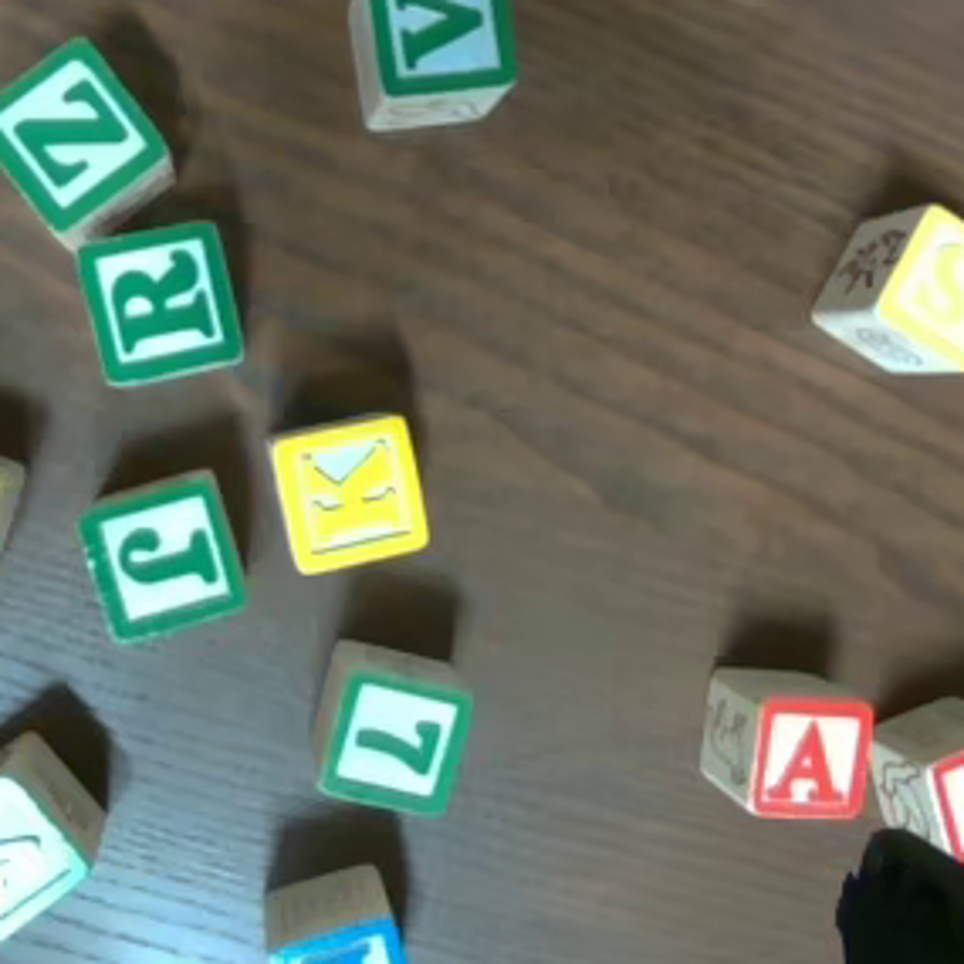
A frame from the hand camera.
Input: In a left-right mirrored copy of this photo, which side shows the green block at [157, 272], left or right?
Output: right
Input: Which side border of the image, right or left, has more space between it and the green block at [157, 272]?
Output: right
